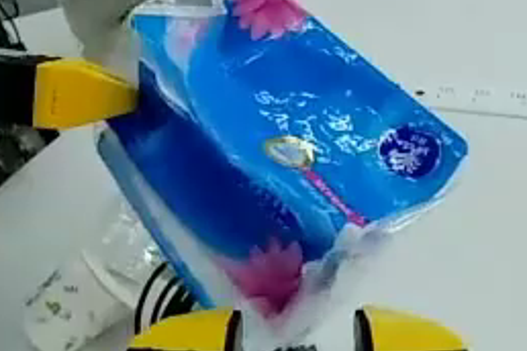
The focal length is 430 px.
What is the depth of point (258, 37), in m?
0.176
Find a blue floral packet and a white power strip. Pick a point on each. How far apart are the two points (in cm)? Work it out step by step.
Blue floral packet: pixel (268, 152), depth ≈ 14.1 cm
White power strip: pixel (499, 101), depth ≈ 42.5 cm
Gap in the image plane ≈ 23.6 cm
Depth gap = 42.5 − 14.1 = 28.4 cm
Total distance = √(gap in the image plane² + depth gap²) = √(23.6² + 28.4²) = 36.9 cm
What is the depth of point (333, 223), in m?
0.121
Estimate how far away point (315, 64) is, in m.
0.167
